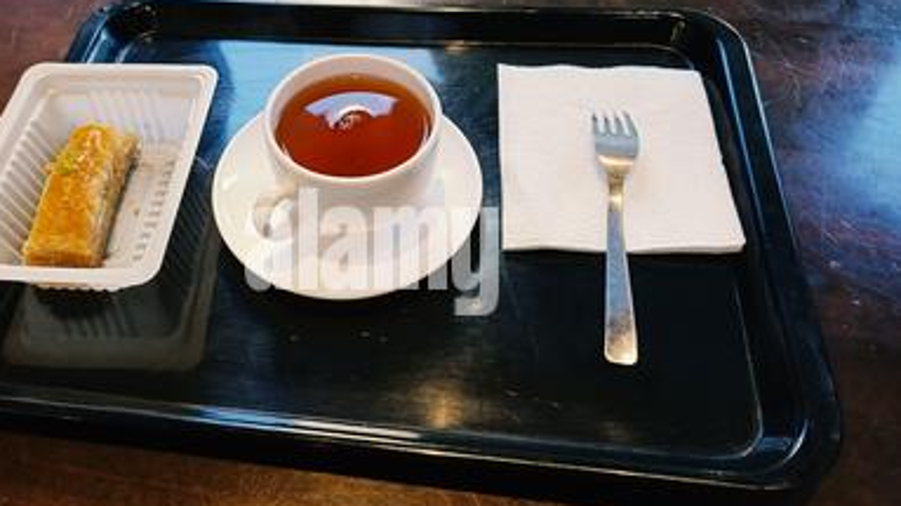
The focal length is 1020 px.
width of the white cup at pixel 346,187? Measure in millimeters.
77

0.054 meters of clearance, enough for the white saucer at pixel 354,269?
no

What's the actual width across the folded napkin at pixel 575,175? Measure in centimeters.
12.7

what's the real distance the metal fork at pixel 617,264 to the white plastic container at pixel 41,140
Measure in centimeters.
31.5

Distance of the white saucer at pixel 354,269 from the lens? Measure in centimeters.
50.5

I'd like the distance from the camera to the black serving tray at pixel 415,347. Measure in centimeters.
49.9

